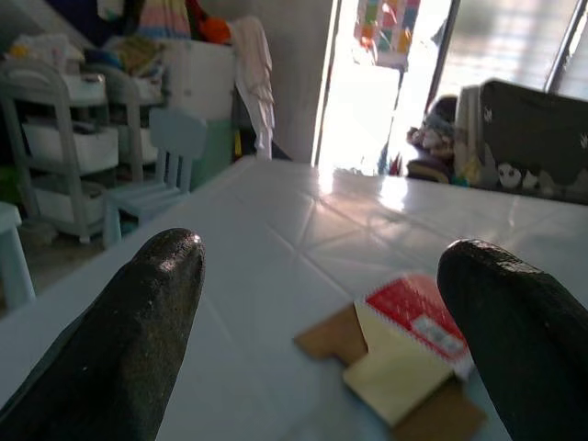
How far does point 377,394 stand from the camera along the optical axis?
211mm

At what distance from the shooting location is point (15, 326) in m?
0.24

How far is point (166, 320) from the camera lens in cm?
7.3

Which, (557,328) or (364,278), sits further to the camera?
(364,278)

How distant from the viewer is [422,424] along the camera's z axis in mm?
199

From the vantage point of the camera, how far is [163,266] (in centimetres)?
7.6

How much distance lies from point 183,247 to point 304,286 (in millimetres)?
245

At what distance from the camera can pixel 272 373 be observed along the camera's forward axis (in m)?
0.23

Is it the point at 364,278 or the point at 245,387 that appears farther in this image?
the point at 364,278

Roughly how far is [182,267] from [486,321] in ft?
0.23

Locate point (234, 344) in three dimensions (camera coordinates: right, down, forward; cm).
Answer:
(-4.2, 8.4, 24.8)

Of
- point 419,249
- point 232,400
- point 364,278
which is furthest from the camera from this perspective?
point 419,249

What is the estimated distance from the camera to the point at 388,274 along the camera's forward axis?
1.190 ft

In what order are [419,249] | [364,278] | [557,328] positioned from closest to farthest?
[557,328], [364,278], [419,249]

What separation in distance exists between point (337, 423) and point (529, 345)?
157mm

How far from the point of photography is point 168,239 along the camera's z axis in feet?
0.29

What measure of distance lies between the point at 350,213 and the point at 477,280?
1.399 ft

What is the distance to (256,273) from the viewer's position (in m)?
0.34

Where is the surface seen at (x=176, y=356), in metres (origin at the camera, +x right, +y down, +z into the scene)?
(-0.025, 0.029, 0.079)

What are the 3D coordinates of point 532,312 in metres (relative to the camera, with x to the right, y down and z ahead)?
(0.044, 0.018, 0.070)

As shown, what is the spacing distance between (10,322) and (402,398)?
24.8cm

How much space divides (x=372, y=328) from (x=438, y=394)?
5.7 cm

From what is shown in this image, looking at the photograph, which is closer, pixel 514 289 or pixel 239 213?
pixel 514 289
